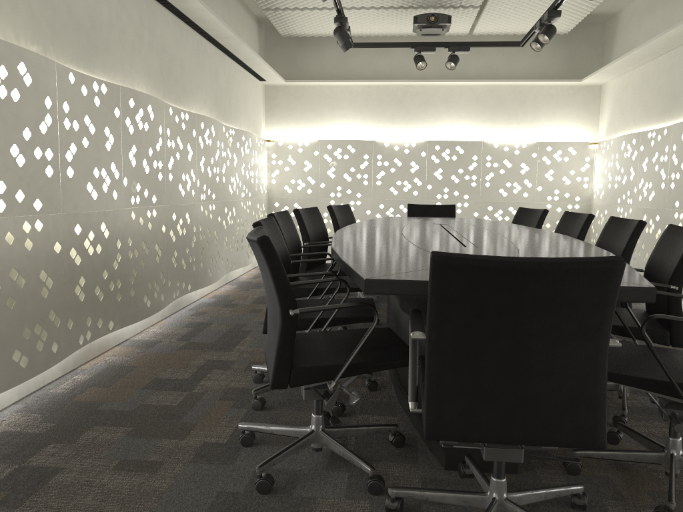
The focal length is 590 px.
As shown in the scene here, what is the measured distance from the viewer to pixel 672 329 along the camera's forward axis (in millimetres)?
2224

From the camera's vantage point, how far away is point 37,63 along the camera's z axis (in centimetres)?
238

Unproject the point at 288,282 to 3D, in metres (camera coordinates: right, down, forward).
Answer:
(-0.15, 0.07, 1.67)

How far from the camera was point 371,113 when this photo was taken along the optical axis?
6.65 m

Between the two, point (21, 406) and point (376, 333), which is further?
point (21, 406)

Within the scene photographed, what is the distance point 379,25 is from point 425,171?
5.25ft

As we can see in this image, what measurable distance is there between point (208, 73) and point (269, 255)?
11.6 ft

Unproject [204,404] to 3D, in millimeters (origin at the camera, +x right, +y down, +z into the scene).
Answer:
(-561, 608, 2422)

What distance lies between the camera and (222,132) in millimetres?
4985

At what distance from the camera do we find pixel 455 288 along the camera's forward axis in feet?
4.30

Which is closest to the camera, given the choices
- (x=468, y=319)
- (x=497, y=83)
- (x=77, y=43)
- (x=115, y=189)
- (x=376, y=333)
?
(x=468, y=319)

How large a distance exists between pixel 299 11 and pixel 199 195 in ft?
7.12

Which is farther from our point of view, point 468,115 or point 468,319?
point 468,115

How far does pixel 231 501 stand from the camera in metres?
1.69

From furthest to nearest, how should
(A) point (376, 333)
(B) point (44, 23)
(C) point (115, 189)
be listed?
(C) point (115, 189)
(B) point (44, 23)
(A) point (376, 333)

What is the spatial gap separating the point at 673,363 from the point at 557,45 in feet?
18.0

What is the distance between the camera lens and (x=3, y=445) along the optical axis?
6.61 ft

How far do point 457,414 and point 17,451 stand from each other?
1510 mm

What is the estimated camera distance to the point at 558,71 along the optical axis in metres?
6.42

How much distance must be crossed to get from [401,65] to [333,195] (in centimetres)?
162

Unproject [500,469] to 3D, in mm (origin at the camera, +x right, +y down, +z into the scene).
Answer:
(409, 548, 1521)

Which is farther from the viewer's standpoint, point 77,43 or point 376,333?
point 77,43

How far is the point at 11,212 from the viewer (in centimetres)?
230
